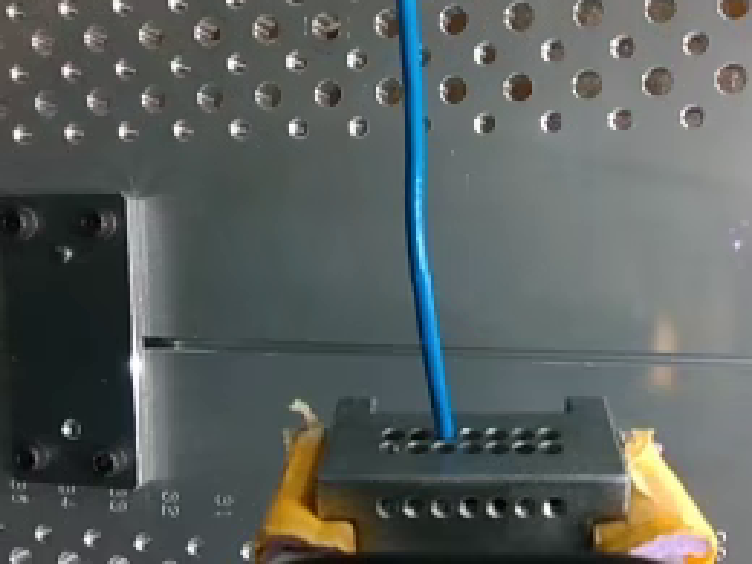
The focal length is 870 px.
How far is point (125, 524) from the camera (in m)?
0.305
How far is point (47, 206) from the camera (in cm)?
29.3
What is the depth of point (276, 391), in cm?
28.7
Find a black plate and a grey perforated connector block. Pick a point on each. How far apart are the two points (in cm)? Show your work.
Black plate: pixel (67, 339), depth: about 29.7 cm
Grey perforated connector block: pixel (470, 458), depth: about 11.7 cm
Gap across the image: about 13.5 cm
Depth gap = 29.7 - 11.7 = 18.0 cm
Total distance = sqrt(gap across the image^2 + depth gap^2) = sqrt(13.5^2 + 18.0^2) = 22.5 cm
